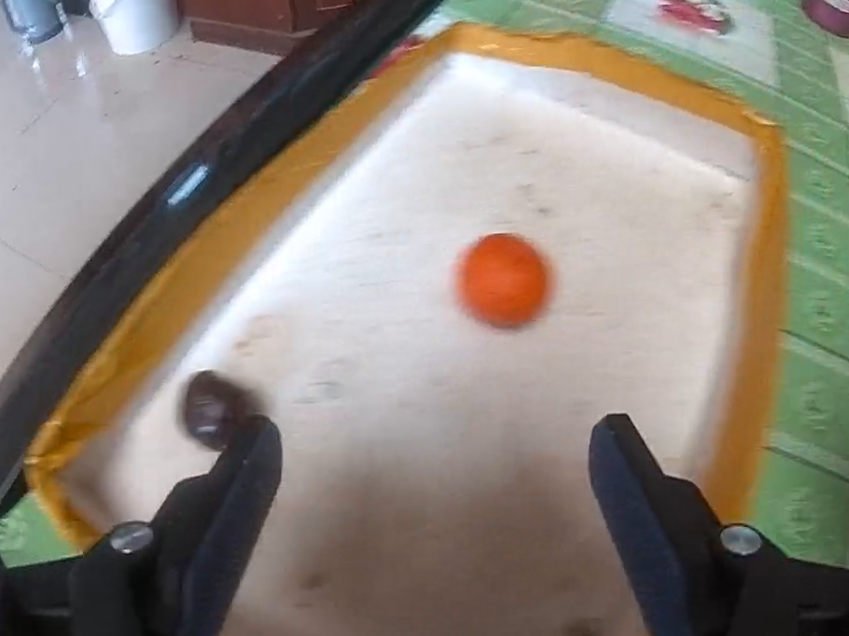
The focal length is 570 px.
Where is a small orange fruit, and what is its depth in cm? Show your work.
Location: (500, 273)
Edge pixels: (469, 247), (537, 315)
Size in the image = sqrt((537 - 469)^2 + (315 - 247)^2) = 96 px
Real size: about 3.4 cm
Depth = focal length * real size / size in the image = 570 * 3.4 / 96 = 20.2 cm
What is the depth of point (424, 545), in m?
0.168
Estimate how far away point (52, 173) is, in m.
1.286
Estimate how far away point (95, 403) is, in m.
0.162
